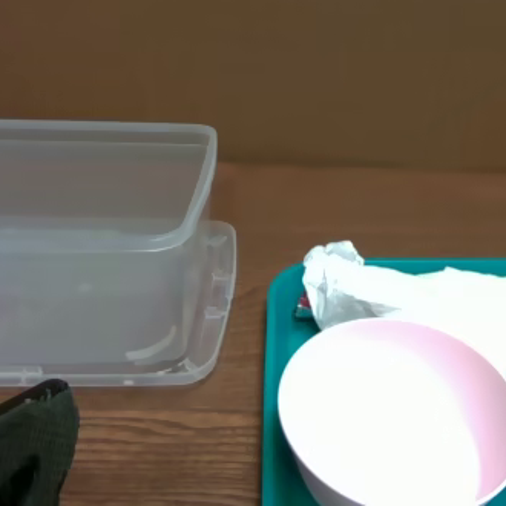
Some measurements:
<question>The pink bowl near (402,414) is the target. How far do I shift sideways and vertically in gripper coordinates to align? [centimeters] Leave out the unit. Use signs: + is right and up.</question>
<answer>[4.9, -14.7]</answer>
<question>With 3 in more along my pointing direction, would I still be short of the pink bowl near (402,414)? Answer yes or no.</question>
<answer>Yes</answer>
